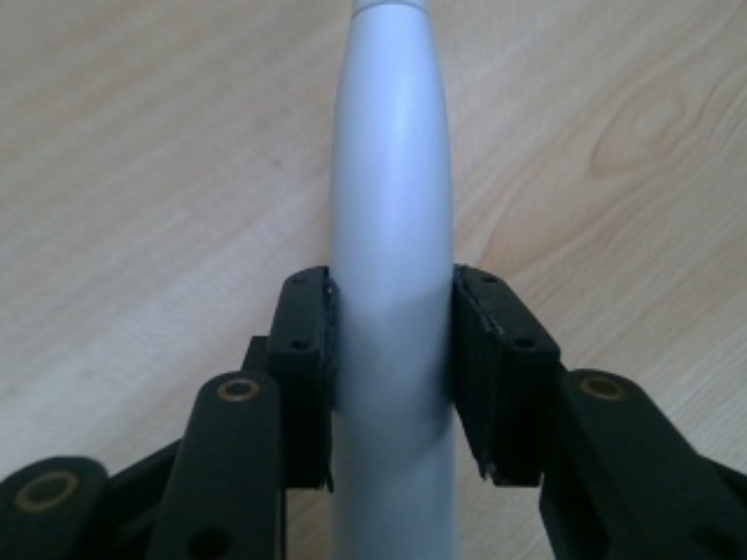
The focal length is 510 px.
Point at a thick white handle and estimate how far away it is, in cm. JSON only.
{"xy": [393, 204], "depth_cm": 9.4}
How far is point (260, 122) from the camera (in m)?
0.154
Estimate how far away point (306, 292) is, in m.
0.092
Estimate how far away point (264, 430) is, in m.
0.062
